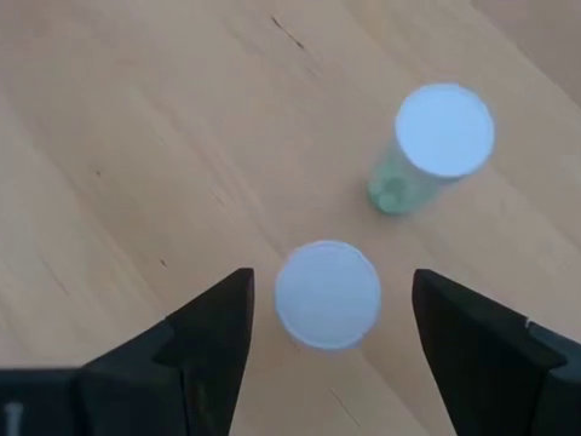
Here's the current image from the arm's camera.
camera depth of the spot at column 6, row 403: 0.04 m.
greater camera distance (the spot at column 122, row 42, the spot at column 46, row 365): The spot at column 122, row 42.
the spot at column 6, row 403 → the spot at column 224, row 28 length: 0.18 m.
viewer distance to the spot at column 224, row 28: 0.18 m.
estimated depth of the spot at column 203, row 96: 0.17 m.
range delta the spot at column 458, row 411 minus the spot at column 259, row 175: -0.08 m.
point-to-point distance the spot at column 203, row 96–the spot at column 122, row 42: 0.05 m.
